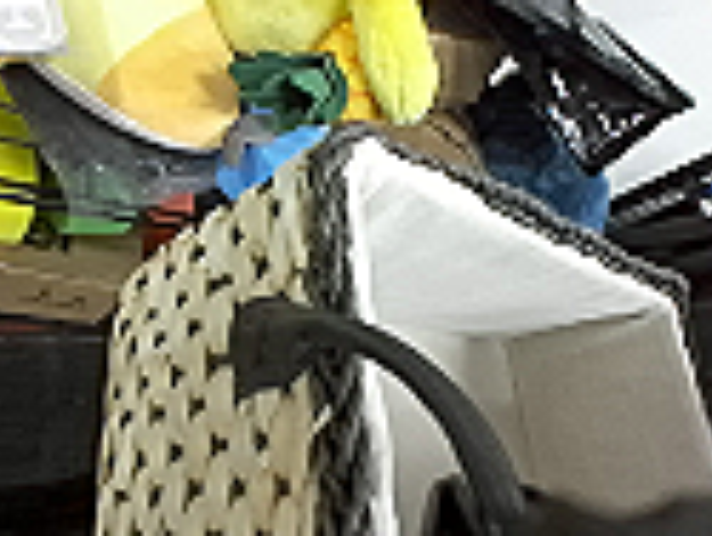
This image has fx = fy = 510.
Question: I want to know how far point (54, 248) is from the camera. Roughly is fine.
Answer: ~62 cm

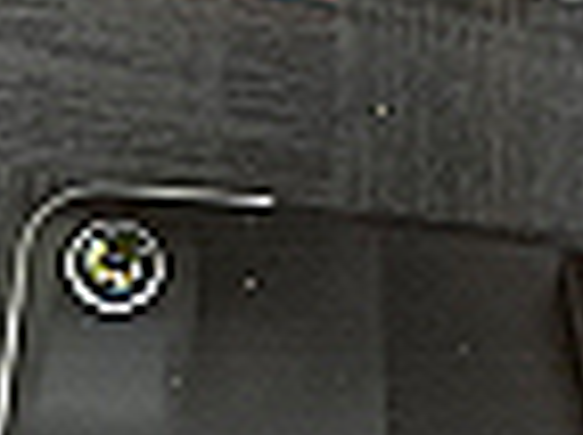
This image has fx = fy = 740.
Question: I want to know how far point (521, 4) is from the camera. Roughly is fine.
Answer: ~93 cm

